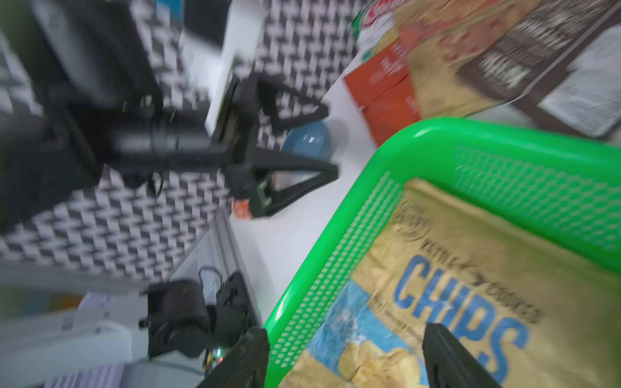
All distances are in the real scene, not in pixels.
spatial distance point (358, 186) to point (581, 323): 20.4 centimeters
nearer item, point (513, 133) vs point (358, 186): point (513, 133)
measured distance point (561, 318) to point (271, 248): 38.7 centimeters
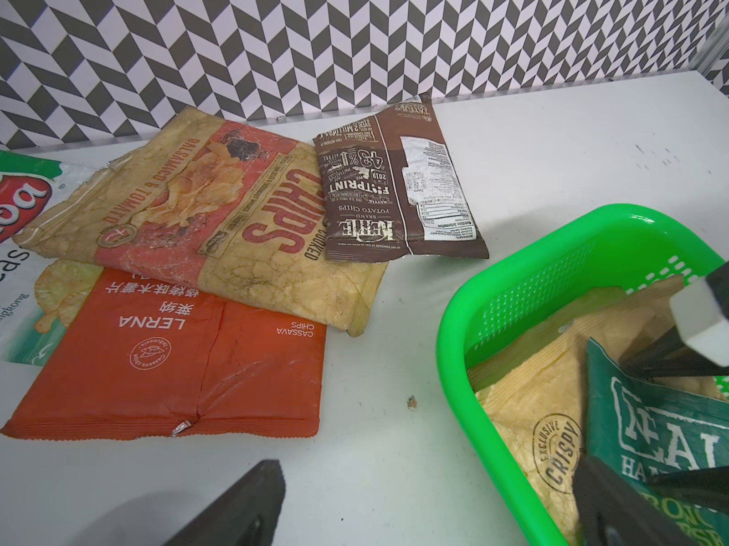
spatial distance point (125, 442) to point (291, 335): 13.7 centimeters
nearer item, point (571, 398) vs point (125, 442): point (571, 398)
measured distance point (571, 398) to point (579, 329): 4.9 centimeters
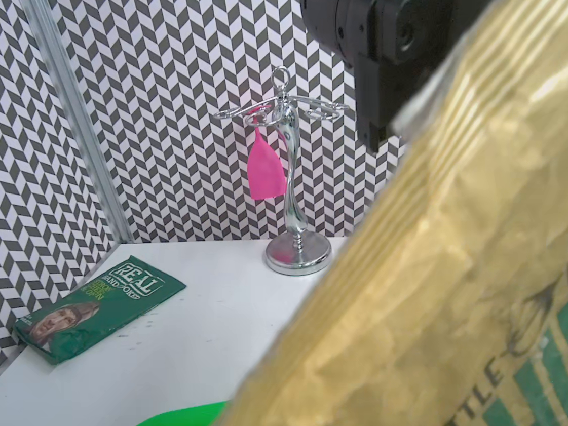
spatial distance point (72, 309) to point (186, 173): 35.9 centimeters
nearer item, point (6, 329) vs point (186, 173): point (6, 329)
measured distance point (296, 194) to point (6, 329): 58.0 centimeters
